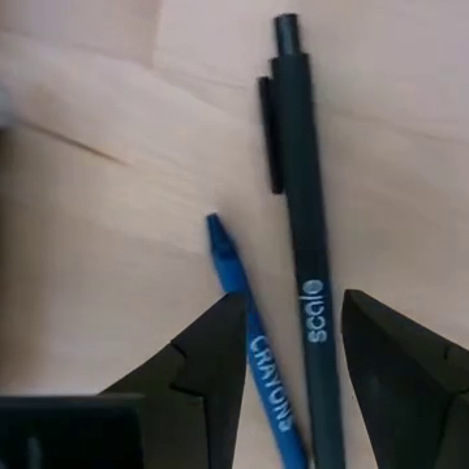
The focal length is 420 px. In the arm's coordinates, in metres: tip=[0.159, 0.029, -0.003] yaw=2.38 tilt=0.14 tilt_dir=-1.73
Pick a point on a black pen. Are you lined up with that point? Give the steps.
Black pen: pixel (302, 235)
Where the gripper would land: (291, 300)
Error right in the picture ≈ 0.003 m
Error up in the picture ≈ 0.018 m
Picture right, in the arm's axes = (cos(yaw), sin(yaw)) = (cos(2.38), sin(2.38)) = (-0.724, 0.690)
Picture up, in the arm's axes = (-sin(yaw), cos(yaw)) = (-0.690, -0.724)
Move = error right × picture right + error up × picture up = 0.003 × (-0.724, 0.690) + 0.018 × (-0.690, -0.724) = (-0.015, -0.011) m
Target = tip + move = (0.159, 0.029) + (-0.015, -0.011) = (0.144, 0.018) m
Length of the move = √((-0.015)² + (-0.011)²) = 0.019 m
Lined up (within 0.02 m)? 0.019 < 0.02, so yes
